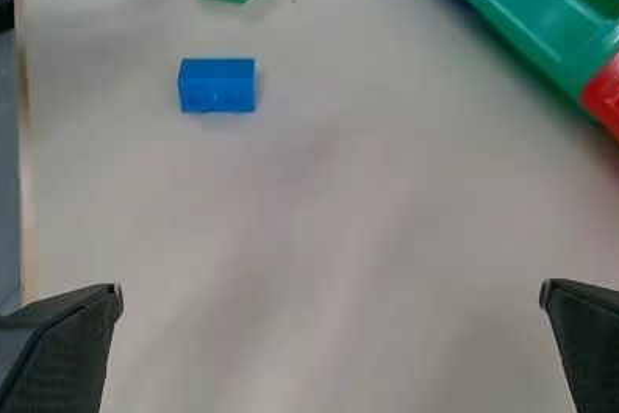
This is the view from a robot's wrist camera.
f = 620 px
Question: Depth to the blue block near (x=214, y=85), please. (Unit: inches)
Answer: around 10.0in

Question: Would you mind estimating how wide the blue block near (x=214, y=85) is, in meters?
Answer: around 0.022m

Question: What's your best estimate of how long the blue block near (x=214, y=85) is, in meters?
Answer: around 0.031m

